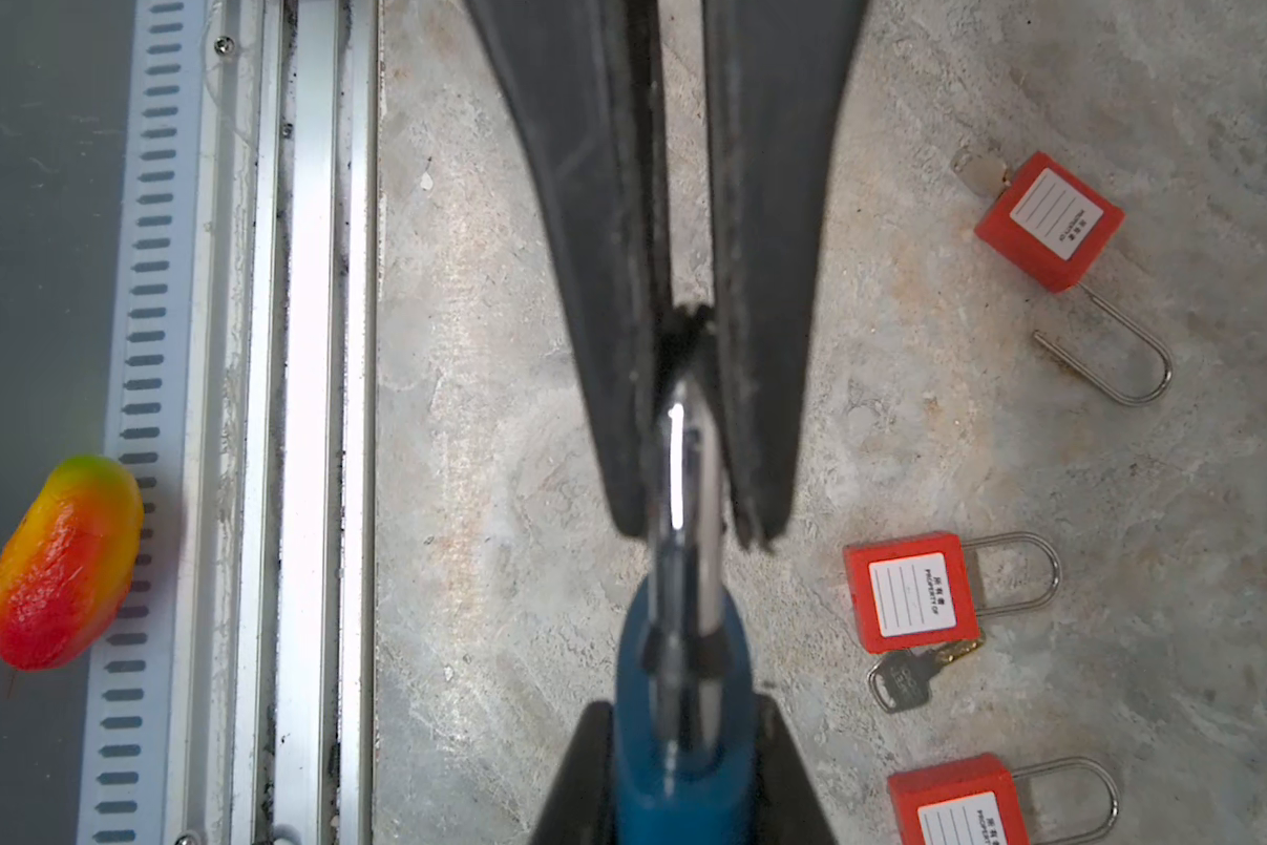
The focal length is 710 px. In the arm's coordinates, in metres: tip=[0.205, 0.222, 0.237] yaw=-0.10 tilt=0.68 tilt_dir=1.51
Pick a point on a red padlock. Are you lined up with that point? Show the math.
Red padlock: at (959, 818)
Going straight down, the gripper lands at: (671, 576)
Error right in the picture: about 0.113 m
Error up in the picture: about -0.083 m
Picture right, in the arm's axes = (cos(yaw), sin(yaw)) = (cos(-0.10), sin(-0.10)) = (0.995, -0.100)
Picture up, in the arm's axes = (-sin(yaw), cos(yaw)) = (0.100, 0.995)
Move = error right * picture right + error up * picture up = 0.113 * (0.995, -0.100) + (-0.083) * (0.100, 0.995) = (0.104, -0.094) m
Goal = tip + move = (0.205, 0.222) + (0.104, -0.094) = (0.309, 0.128) m
Distance to move = sqrt(0.104^2 + (-0.094)^2) = 0.140 m
Lined up (within 0.02 m)? 0.140 >= 0.02, so no
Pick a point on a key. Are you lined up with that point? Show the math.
Key: at (903, 673)
Going straight down, the gripper lands at: (671, 576)
Error right in the picture: about 0.099 m
Error up in the picture: about -0.037 m
Picture right, in the arm's axes = (cos(yaw), sin(yaw)) = (cos(-0.10), sin(-0.10)) = (0.995, -0.100)
Picture up, in the arm's axes = (-sin(yaw), cos(yaw)) = (0.100, 0.995)
Move = error right * picture right + error up * picture up = 0.099 * (0.995, -0.100) + (-0.037) * (0.100, 0.995) = (0.095, -0.047) m
Goal = tip + move = (0.205, 0.222) + (0.095, -0.047) = (0.300, 0.175) m
Distance to move = sqrt(0.095^2 + (-0.047)^2) = 0.106 m
Lined up (within 0.02 m)? 0.106 >= 0.02, so no
